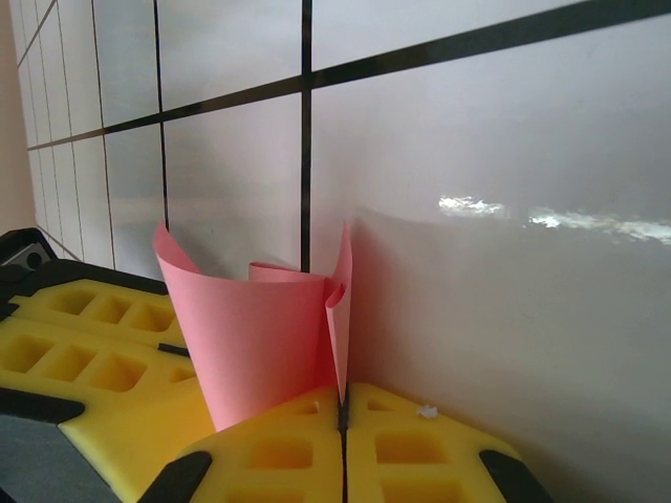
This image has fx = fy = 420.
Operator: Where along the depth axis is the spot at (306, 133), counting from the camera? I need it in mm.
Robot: approx. 101 millimetres
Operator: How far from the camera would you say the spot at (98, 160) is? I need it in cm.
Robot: approx. 26.2 centimetres
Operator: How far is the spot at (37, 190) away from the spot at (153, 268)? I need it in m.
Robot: approx. 0.439 metres
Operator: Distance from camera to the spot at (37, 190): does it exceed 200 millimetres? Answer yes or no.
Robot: yes
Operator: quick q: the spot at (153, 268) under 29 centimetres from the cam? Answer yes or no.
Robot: yes
